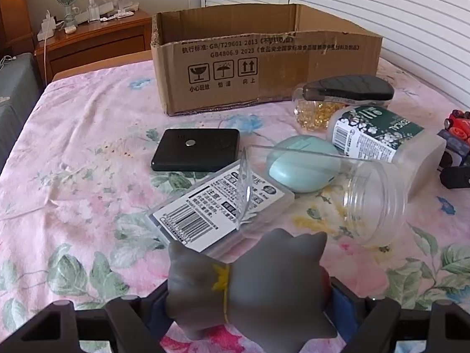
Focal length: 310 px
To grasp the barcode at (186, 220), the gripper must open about 0.7 inches.
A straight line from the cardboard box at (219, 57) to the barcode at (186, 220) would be 6.6 inches long.
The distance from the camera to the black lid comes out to 9.2 inches.
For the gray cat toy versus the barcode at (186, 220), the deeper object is the barcode.
